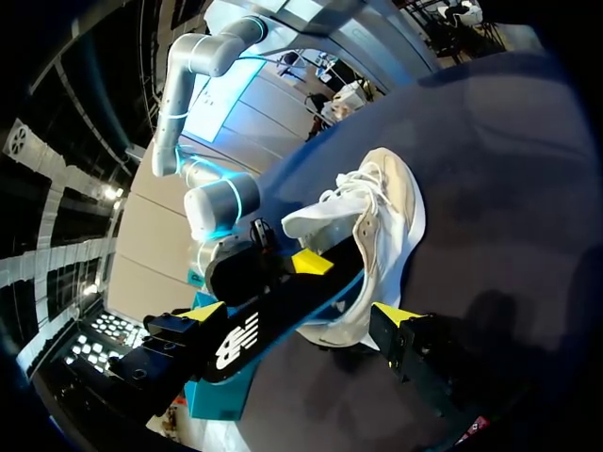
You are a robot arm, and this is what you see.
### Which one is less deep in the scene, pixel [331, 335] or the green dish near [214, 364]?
Not found.

